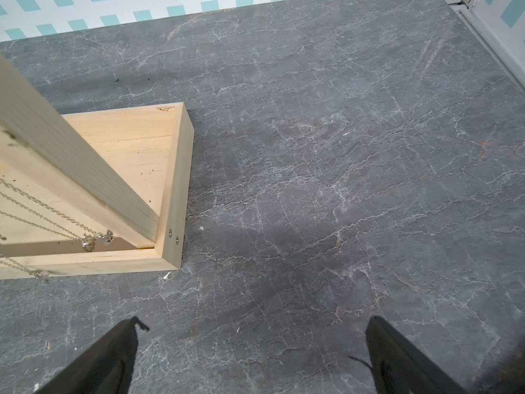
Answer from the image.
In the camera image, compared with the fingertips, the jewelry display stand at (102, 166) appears higher.
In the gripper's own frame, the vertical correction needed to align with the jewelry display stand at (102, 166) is 2 inches up.
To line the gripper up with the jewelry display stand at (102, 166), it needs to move 3 inches to the left.
